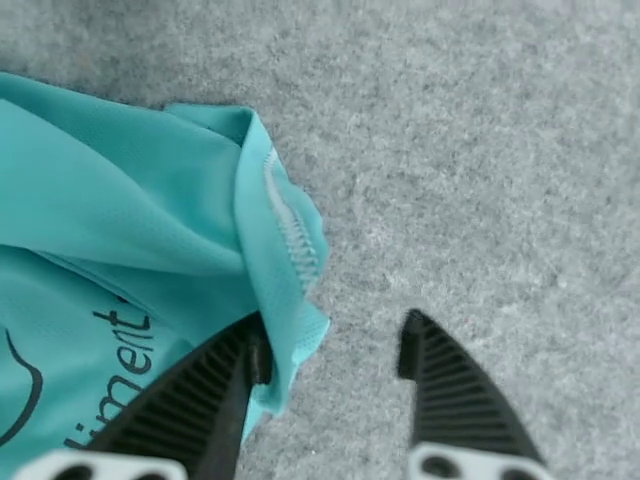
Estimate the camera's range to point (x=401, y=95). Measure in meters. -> 0.195
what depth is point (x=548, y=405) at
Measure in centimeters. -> 18.7
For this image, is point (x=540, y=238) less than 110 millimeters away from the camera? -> No
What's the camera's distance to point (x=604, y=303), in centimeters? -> 19.4
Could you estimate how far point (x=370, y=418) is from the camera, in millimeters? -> 180
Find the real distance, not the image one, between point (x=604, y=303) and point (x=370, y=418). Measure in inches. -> 4.4
